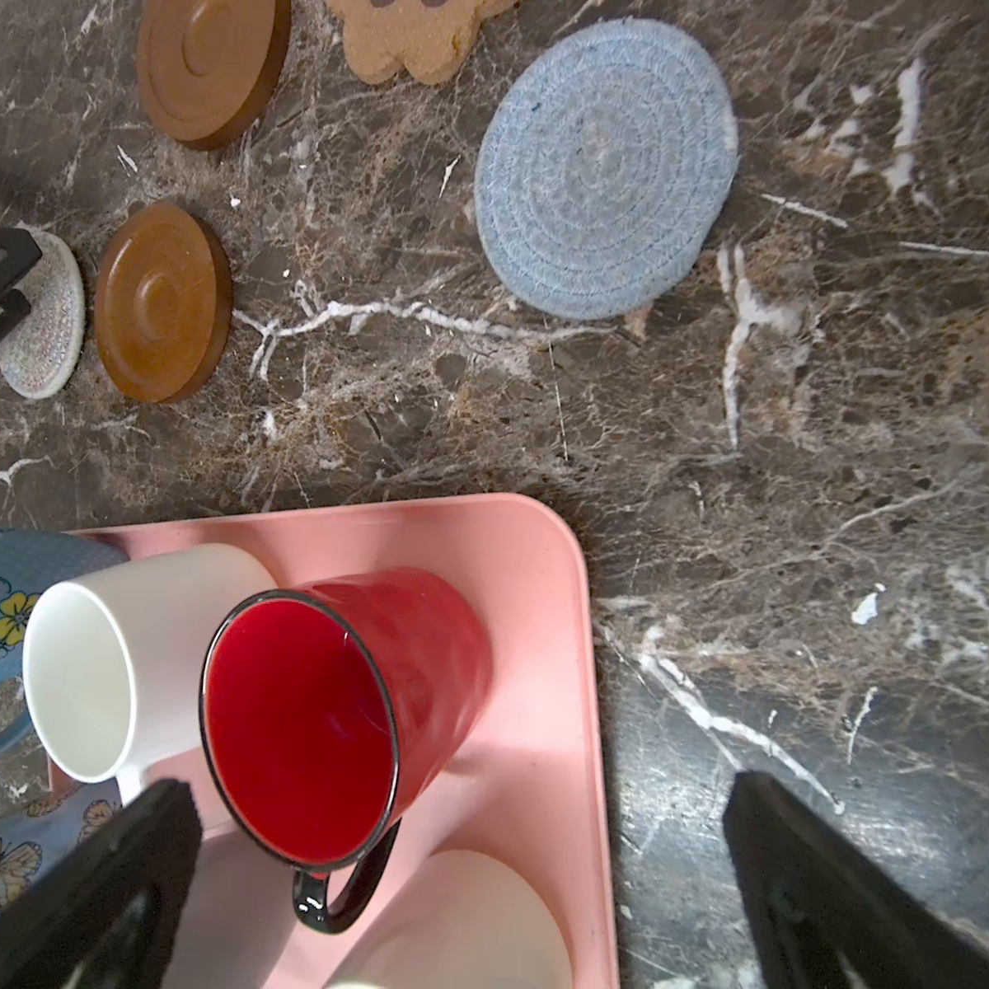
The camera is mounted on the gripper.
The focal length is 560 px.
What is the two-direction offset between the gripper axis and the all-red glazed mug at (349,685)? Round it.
5 centimetres left, 11 centimetres down
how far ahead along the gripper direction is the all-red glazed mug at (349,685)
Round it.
13 centimetres
